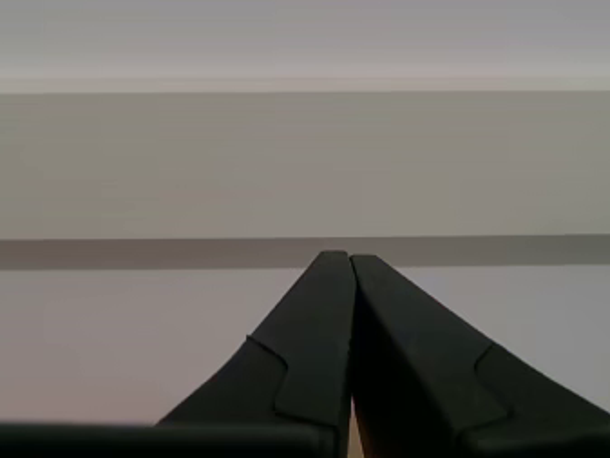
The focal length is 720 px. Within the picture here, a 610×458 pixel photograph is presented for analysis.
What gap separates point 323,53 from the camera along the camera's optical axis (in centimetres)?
39.5

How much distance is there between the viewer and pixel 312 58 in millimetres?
396

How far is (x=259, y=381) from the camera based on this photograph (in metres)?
0.07

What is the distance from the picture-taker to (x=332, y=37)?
39.2 centimetres

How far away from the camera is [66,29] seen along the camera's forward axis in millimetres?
381

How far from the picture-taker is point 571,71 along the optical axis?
40.5cm

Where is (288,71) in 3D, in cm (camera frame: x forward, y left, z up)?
(39.8, 0.9, 8.9)

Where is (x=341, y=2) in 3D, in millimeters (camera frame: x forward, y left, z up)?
(383, -20, 124)

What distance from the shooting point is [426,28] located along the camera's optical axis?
392 mm

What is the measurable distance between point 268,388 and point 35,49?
0.37 metres

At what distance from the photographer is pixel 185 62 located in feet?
1.29

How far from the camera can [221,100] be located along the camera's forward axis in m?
0.39

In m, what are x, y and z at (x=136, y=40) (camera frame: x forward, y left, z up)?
(0.386, 0.093, 0.104)
